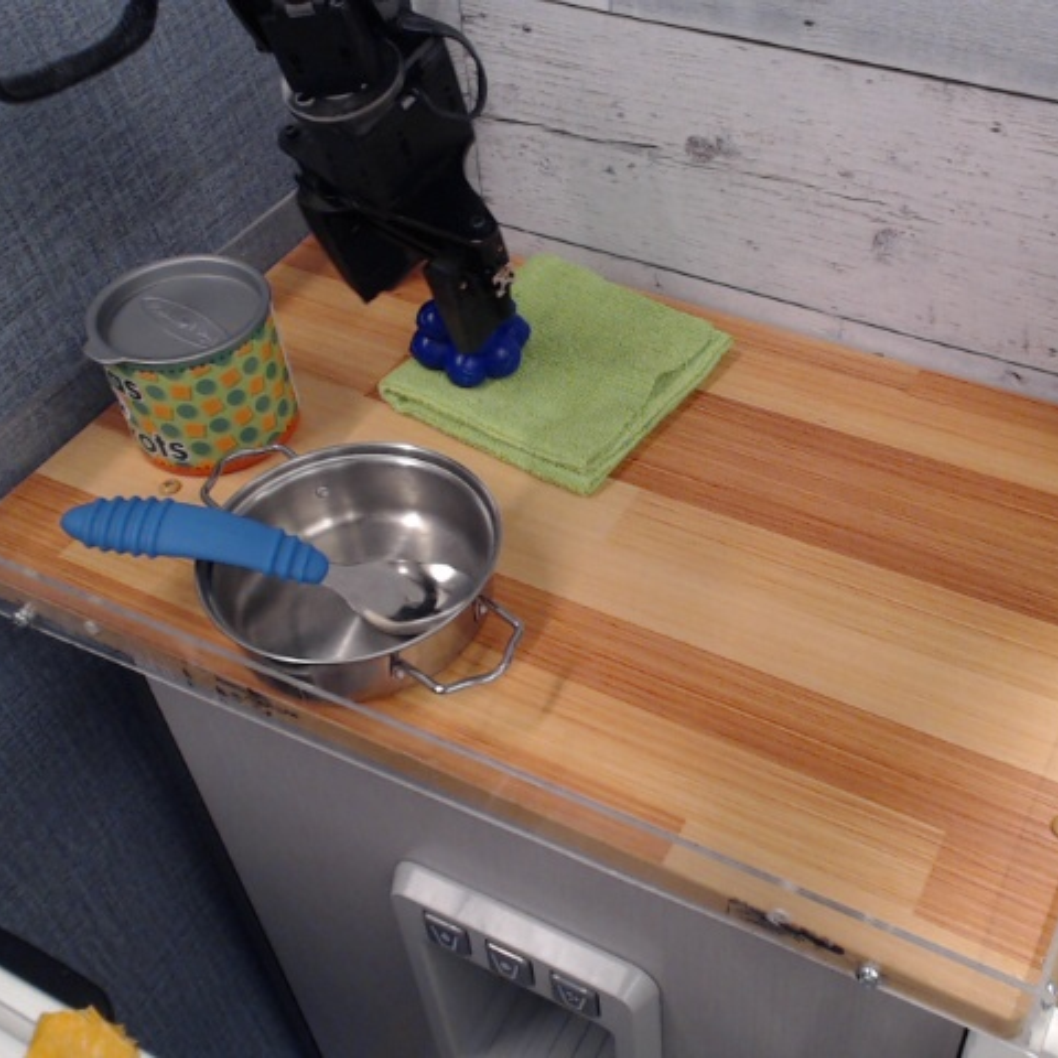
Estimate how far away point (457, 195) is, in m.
0.460
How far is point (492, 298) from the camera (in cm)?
50.2
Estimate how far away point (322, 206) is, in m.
0.491
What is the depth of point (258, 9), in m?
0.399
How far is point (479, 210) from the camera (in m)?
0.454
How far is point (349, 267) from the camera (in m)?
0.515
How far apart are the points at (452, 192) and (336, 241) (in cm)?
6.6
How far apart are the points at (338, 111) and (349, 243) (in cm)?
9.2
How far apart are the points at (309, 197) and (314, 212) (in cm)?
0.6
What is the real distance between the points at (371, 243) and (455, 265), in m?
0.072
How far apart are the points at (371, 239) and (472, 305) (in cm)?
6.7
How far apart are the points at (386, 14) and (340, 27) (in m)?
0.015
